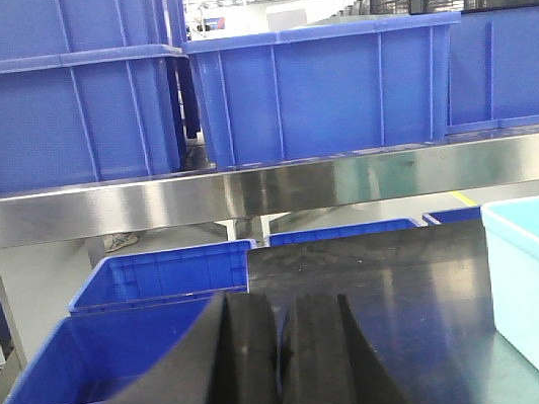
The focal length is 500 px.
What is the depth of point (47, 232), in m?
0.611
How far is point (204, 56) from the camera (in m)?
0.621
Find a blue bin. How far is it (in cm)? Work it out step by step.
Pixel: (313, 91)
Endpoints: (199, 106), (447, 76)
Span in the image = sqrt((447 - 199)**2 + (106 - 76)**2) = 250 px
Physical span ~ 32.7 cm
Depth = focal length * physical span / span in the image = 500 * 32.7 / 250 = 65.4 cm
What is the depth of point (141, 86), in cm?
61.9
